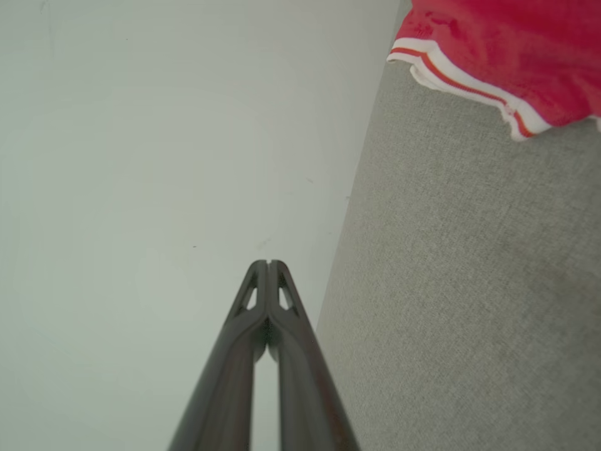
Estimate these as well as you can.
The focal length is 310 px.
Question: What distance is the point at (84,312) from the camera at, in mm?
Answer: 400 millimetres

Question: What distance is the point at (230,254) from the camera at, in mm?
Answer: 402 millimetres

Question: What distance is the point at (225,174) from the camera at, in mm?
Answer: 371 millimetres

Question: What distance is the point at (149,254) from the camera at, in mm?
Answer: 387 millimetres

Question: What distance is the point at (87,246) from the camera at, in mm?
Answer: 371 millimetres

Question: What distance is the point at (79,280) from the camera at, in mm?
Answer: 385 millimetres

